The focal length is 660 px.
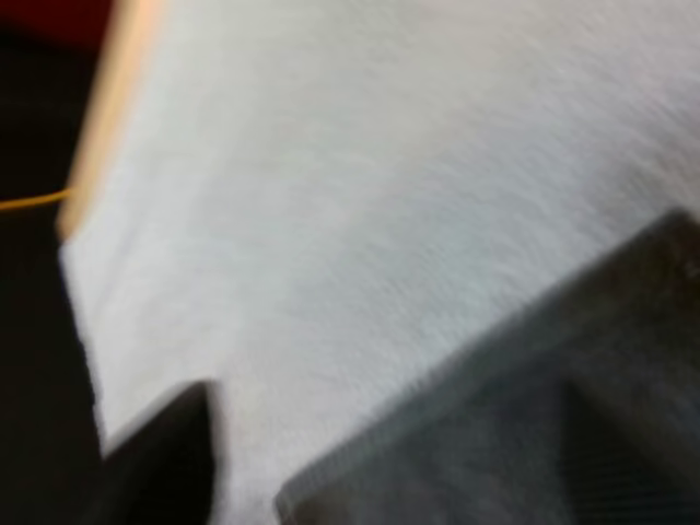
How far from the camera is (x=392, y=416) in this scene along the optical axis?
0.959ft

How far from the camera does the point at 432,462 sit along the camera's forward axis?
25.8 centimetres

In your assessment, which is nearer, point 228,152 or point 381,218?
point 381,218

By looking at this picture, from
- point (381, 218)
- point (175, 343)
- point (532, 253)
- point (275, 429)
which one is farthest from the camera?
point (175, 343)

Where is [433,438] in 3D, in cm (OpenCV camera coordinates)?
(2.9, 6.4, 25.8)

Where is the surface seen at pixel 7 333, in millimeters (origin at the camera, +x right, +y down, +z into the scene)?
(-427, 73, 817)

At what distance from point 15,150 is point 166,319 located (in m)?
0.76

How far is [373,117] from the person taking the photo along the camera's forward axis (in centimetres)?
29.3

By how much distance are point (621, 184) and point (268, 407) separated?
0.25 m

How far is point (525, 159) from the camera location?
0.749ft

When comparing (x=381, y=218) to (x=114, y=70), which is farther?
(x=114, y=70)

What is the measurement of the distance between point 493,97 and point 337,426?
0.584ft

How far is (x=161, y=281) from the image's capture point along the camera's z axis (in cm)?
52.4

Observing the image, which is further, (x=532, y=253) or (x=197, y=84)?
(x=197, y=84)

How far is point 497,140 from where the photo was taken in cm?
23.8

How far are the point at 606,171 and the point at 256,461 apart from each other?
0.931 feet

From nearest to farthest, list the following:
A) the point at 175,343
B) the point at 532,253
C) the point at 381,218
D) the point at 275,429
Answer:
the point at 532,253
the point at 381,218
the point at 275,429
the point at 175,343

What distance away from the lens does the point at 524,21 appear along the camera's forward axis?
0.22m

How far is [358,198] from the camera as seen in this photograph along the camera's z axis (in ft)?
1.01

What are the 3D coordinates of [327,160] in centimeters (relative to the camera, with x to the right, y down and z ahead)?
(-1.5, -5.5, 32.5)

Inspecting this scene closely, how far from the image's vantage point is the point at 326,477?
0.34 m

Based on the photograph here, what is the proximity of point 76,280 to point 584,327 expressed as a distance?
2.140 feet

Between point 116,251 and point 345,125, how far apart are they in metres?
0.37
